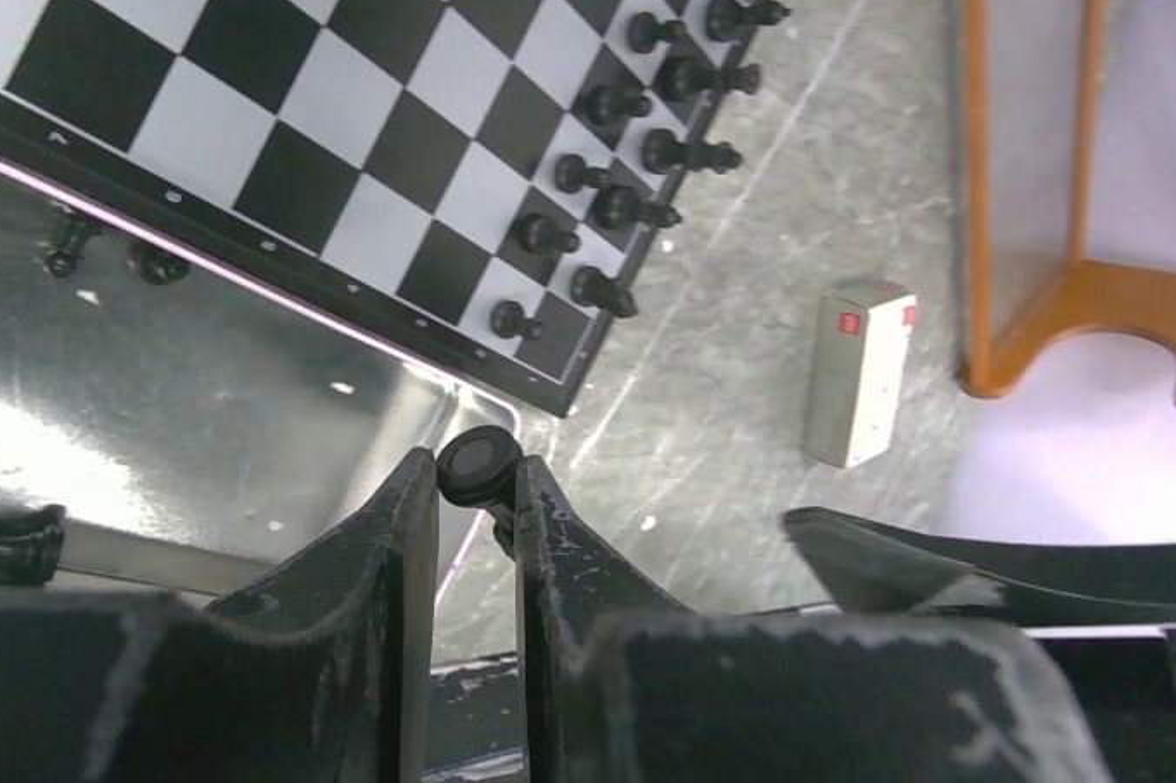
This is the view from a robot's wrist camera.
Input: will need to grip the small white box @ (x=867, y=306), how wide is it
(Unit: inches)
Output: Approx. 2.3 inches.
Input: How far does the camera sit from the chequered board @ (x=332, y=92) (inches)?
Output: Approx. 9.3 inches.
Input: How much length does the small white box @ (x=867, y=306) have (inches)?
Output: Approx. 4.8 inches.
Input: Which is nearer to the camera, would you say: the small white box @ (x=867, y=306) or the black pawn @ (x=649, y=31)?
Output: The black pawn.
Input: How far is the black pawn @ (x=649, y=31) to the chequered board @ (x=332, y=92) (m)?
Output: Approx. 0.137 meters.
